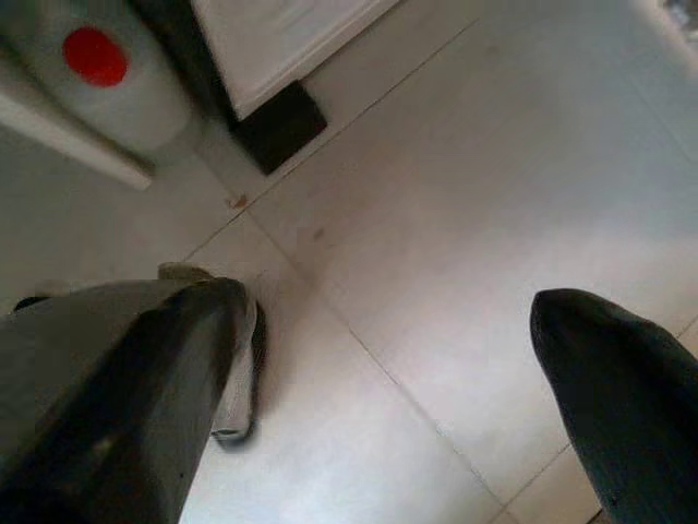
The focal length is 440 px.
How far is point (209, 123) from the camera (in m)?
0.574
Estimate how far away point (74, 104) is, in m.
0.378
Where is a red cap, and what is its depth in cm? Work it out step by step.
Pixel: (99, 67)
Opposite edges: (71, 33), (119, 82)
Size in the image = √((119 - 71)² + (82 - 33)²) = 69 px
Real size ≈ 5.4 cm
Distance from the camera = focal length × real size / size in the image = 440 × 5.4 / 69 = 34.4 cm
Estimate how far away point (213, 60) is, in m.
0.413
